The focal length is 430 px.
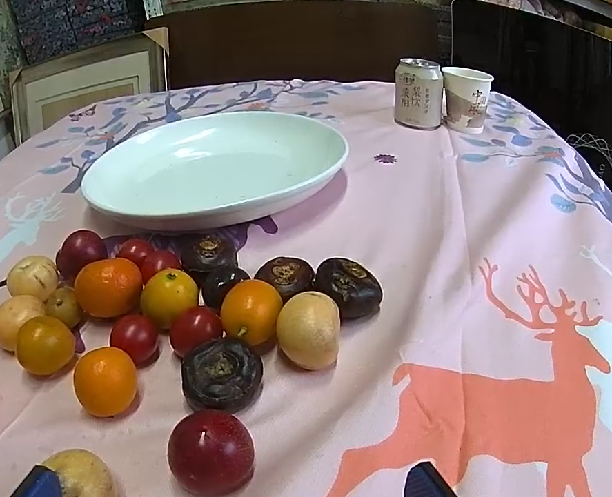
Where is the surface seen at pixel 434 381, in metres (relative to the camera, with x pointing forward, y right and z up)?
(0.212, 0.070, -0.067)

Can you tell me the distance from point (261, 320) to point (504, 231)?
0.728 ft

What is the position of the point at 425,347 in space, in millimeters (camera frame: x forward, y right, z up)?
(224, 67, -51)

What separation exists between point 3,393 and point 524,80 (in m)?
1.350

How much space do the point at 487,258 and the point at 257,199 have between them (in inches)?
6.78

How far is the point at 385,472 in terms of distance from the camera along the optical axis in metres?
0.168

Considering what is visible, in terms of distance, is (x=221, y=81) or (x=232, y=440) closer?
(x=232, y=440)

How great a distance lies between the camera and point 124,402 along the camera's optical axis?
0.635 ft

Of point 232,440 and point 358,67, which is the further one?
point 358,67

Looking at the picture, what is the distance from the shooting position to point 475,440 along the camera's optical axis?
188 millimetres

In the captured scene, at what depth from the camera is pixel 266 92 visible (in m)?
0.680

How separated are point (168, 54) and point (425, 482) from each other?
141.1 cm

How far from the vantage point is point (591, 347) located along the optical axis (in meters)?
0.240

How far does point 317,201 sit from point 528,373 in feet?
0.752

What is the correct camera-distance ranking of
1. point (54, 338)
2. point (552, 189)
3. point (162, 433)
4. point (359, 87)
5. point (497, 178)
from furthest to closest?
point (359, 87)
point (497, 178)
point (552, 189)
point (54, 338)
point (162, 433)

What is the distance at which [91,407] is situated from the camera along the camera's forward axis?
0.612 ft

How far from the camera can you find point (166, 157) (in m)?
0.464

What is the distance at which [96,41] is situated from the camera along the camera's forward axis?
1.318m

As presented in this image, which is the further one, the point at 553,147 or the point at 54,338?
the point at 553,147

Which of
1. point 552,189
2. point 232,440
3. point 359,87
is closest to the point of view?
point 232,440

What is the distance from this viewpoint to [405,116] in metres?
0.555

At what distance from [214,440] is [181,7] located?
1.430 m

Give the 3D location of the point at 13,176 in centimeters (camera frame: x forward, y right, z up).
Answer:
(48.8, -39.3, 12.5)
